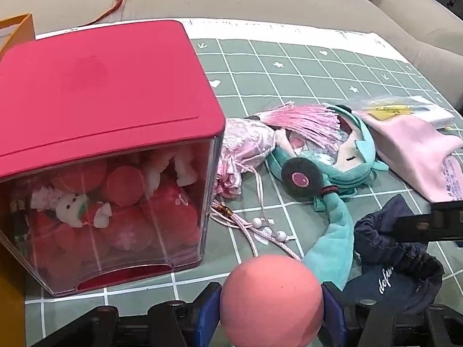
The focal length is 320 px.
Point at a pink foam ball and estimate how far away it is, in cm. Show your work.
Location: (271, 297)
Edge pixels: (220, 308), (322, 304)
Size in the image = √((322 − 220)² + (308 − 304)²) = 102 px
Real size ≈ 4.0 cm
Distance = focal length × real size / size in the image = 320 × 4.0 / 102 = 12.5 cm
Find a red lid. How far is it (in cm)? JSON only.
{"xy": [87, 93], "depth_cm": 11.1}
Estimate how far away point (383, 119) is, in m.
0.292
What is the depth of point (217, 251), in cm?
21.4
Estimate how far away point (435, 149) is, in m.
0.304
